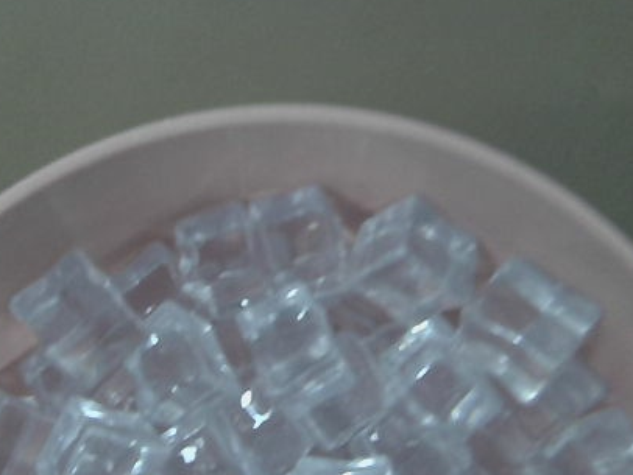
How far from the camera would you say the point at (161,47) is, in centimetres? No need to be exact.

25

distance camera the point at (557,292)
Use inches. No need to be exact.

7

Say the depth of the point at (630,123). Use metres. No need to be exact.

0.27

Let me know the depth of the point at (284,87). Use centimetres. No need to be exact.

25

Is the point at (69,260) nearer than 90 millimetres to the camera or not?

no

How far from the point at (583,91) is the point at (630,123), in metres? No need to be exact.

0.02

